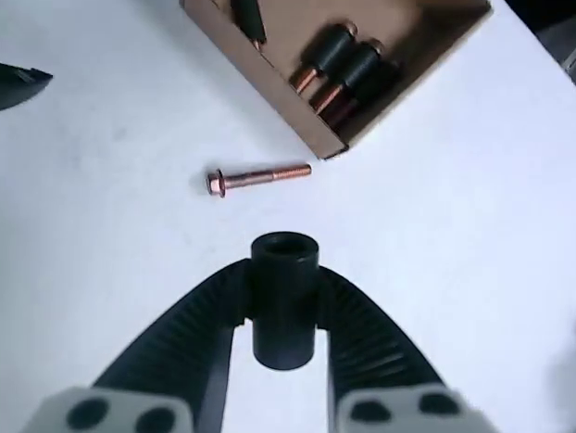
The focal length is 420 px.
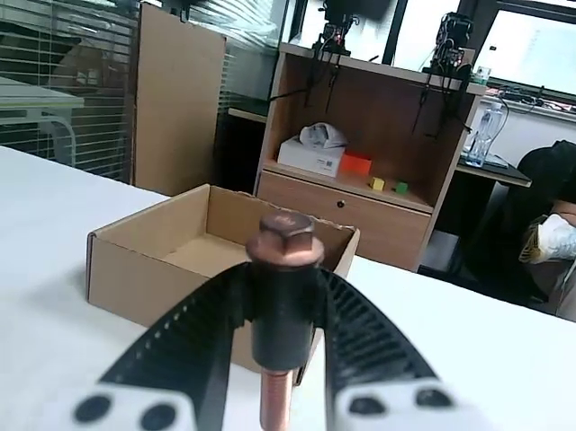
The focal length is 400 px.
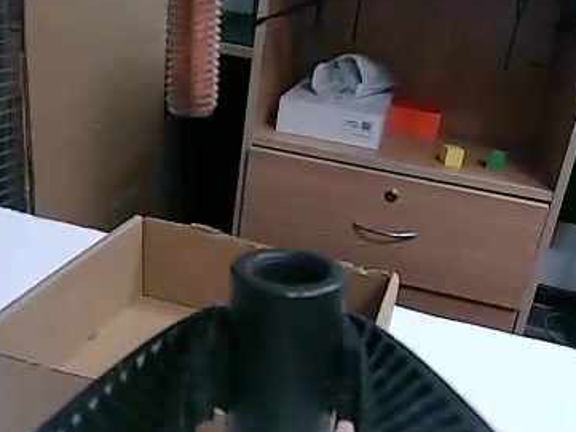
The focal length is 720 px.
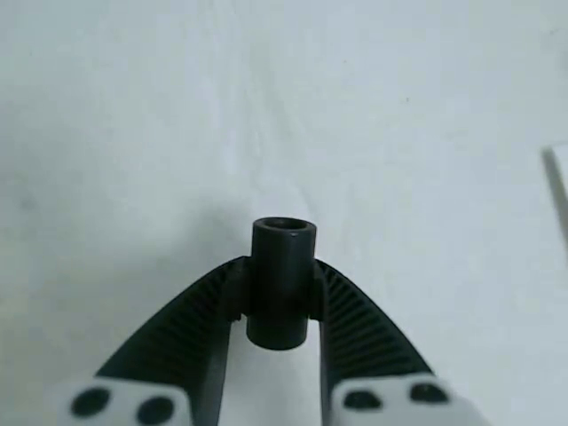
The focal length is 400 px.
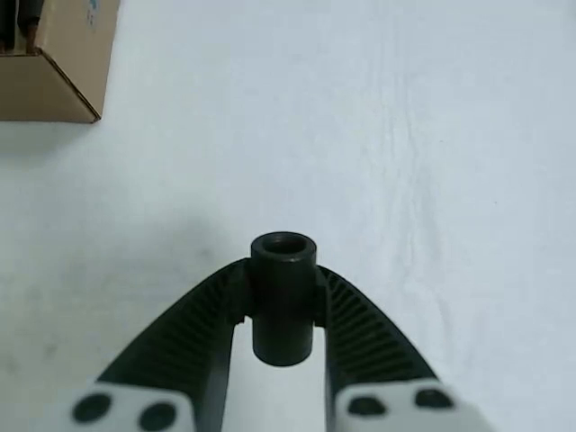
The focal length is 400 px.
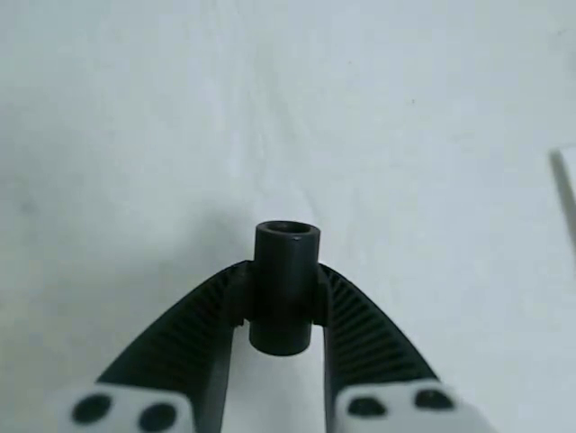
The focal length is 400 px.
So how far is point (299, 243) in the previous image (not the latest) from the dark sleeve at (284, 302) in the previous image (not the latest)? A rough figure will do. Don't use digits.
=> two centimetres
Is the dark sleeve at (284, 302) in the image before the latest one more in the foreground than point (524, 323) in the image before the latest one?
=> yes
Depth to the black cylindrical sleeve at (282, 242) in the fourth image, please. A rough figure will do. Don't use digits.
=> twelve centimetres
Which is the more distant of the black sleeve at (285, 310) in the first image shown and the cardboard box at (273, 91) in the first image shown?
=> the cardboard box
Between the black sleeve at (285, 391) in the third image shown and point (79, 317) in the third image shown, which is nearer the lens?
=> the black sleeve at (285, 391) in the third image shown
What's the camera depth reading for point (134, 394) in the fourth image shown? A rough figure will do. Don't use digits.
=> seven centimetres
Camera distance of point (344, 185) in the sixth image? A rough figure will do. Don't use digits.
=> sixteen centimetres
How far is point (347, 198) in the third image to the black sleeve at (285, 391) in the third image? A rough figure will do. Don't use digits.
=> one hundred ten centimetres
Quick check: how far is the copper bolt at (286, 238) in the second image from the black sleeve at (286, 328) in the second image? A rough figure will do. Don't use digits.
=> three centimetres
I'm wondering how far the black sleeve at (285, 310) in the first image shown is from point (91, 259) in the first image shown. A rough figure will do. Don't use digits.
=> nineteen centimetres
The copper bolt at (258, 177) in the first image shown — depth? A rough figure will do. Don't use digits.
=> twenty-nine centimetres
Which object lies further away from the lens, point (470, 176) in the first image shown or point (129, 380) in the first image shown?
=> point (470, 176) in the first image shown
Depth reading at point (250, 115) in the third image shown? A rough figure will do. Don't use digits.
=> one hundred twenty-three centimetres
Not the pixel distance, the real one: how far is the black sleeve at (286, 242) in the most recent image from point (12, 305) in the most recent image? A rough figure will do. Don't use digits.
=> eleven centimetres
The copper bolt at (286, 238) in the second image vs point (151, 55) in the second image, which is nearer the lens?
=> the copper bolt at (286, 238) in the second image
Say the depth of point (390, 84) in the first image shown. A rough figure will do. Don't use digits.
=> thirty-one centimetres
